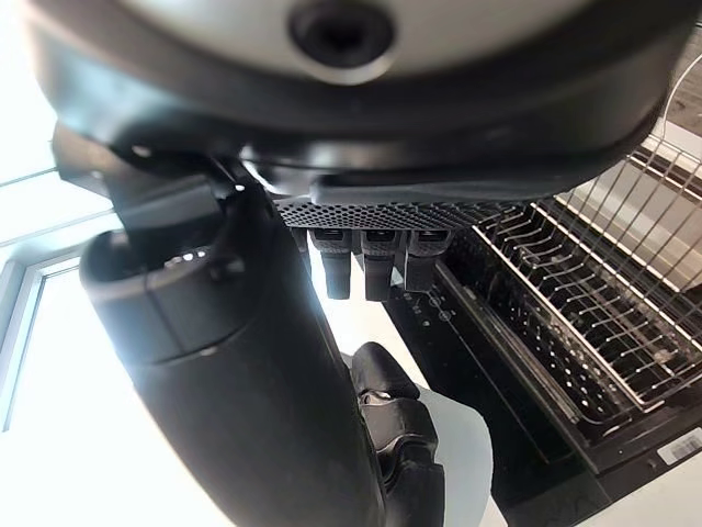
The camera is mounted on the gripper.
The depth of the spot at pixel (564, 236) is 54.2 cm.
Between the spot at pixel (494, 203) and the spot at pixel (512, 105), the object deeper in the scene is the spot at pixel (494, 203).
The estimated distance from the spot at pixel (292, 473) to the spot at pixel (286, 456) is 0.5 cm.
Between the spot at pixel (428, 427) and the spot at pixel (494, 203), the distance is 9.4 cm.
